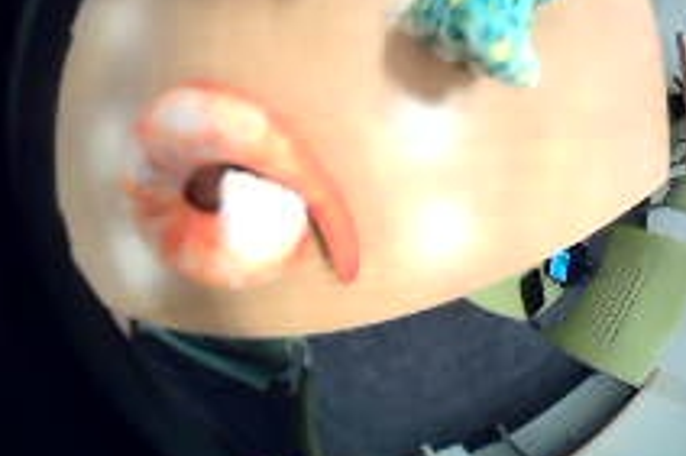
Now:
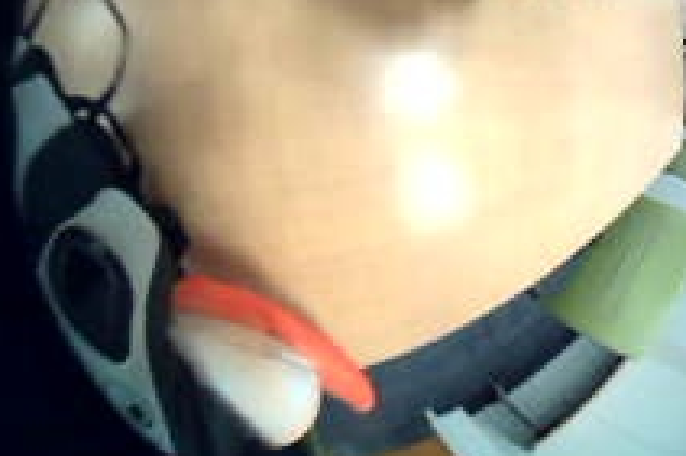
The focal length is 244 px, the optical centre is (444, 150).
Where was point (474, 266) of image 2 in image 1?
[469, 242]
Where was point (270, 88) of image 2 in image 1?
[367, 126]
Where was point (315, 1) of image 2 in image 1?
[390, 84]
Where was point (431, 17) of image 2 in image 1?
[447, 92]
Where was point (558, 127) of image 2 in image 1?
[526, 155]
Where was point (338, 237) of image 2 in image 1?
[392, 207]
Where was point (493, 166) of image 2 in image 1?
[481, 176]
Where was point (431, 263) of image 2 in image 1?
[442, 233]
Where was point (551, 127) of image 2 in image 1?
[521, 155]
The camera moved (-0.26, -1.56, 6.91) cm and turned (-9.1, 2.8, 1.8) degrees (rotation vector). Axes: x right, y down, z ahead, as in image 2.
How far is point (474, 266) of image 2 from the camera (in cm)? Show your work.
Same point in image 1: (469, 242)
Lens distortion: too large to triangulate
Depth ≈ 10.4 cm
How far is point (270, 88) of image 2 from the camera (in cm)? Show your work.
Same point in image 1: (367, 126)
Lens distortion: too large to triangulate
Depth ≈ 5.6 cm
